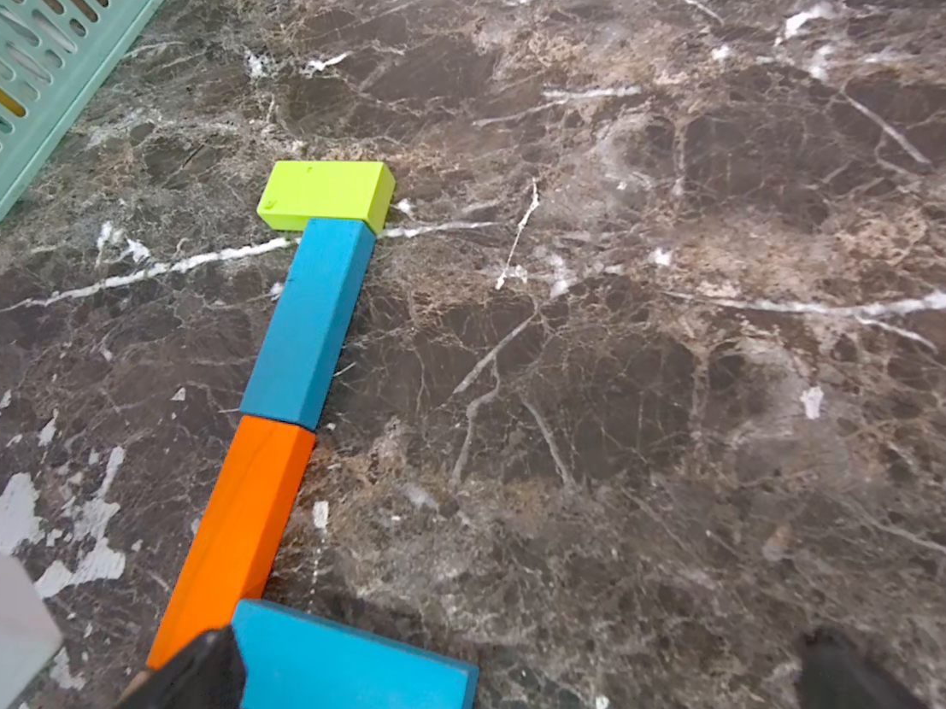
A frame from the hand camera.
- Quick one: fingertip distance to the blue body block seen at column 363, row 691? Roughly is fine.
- 12cm
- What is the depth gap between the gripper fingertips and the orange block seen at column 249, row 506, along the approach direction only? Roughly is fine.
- 11cm
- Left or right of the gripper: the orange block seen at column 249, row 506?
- Left
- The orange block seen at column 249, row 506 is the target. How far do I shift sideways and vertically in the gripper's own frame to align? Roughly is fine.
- 10cm left, 7cm down
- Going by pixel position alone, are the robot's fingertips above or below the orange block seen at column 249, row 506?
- Below
